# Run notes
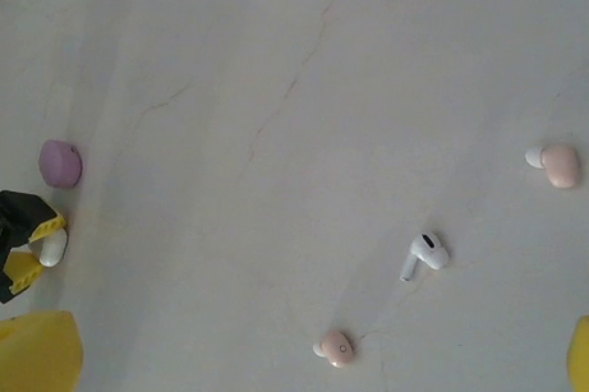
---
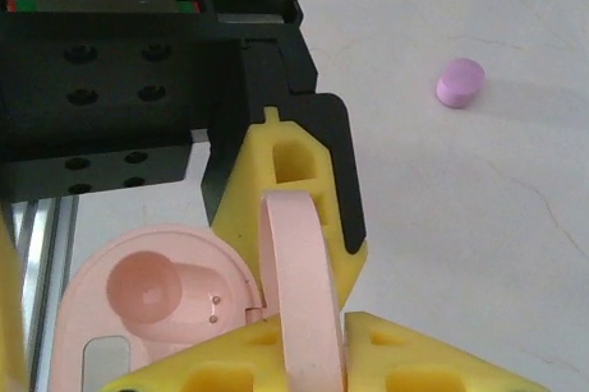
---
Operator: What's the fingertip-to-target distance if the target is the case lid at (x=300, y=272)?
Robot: roughly 2.4 centimeters
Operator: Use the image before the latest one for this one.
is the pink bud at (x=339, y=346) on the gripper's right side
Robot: yes
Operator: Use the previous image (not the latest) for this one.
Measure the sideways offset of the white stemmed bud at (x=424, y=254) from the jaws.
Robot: right 5.7 centimeters
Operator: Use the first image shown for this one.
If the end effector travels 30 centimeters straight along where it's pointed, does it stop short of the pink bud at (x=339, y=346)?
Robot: no
